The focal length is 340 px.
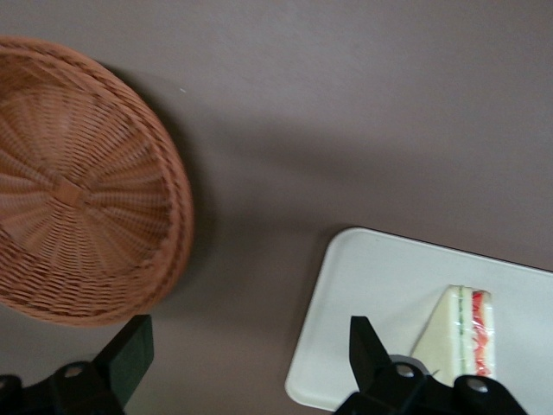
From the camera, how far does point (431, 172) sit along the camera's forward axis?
34.5cm

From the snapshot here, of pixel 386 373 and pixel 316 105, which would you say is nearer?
pixel 386 373

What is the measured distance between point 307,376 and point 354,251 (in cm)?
19.2

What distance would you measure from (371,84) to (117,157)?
0.868ft

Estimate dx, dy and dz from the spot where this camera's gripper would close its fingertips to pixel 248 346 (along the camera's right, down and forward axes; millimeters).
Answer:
(-27, 122, 271)

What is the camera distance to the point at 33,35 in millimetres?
325

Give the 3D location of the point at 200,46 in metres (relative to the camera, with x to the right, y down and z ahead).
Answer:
(-0.075, -0.158, 0.319)

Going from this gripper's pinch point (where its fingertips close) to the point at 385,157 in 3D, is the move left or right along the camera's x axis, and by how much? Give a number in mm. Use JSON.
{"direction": "right", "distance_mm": 122}

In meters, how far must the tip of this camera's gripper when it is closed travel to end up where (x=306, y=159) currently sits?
0.22

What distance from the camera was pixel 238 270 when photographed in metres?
0.40

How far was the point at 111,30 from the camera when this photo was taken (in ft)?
1.05

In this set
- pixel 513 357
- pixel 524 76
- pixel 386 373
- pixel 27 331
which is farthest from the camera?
pixel 27 331

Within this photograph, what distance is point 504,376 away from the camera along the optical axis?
0.42 m

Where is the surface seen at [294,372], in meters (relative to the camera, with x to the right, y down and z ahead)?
(0.020, 0.210, 0.438)

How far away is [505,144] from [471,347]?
21.1 cm

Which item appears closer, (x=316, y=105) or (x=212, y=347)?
(x=316, y=105)

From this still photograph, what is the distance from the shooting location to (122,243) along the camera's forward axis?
0.38 metres

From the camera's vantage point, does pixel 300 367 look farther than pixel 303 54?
Yes

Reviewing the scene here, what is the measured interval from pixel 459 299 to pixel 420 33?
0.924ft

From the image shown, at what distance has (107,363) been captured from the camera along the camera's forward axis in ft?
0.37

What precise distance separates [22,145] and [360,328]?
1.282 feet

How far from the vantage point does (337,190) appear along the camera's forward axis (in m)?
0.36

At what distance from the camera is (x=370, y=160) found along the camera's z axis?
0.34 m

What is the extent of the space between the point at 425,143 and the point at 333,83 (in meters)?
0.11

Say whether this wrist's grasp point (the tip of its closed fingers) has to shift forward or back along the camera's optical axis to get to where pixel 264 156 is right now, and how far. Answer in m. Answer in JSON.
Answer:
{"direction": "forward", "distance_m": 0.187}

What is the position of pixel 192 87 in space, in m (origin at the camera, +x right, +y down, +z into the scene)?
(-0.086, -0.123, 0.332)

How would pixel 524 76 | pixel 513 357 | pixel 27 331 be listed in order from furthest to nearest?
1. pixel 27 331
2. pixel 513 357
3. pixel 524 76
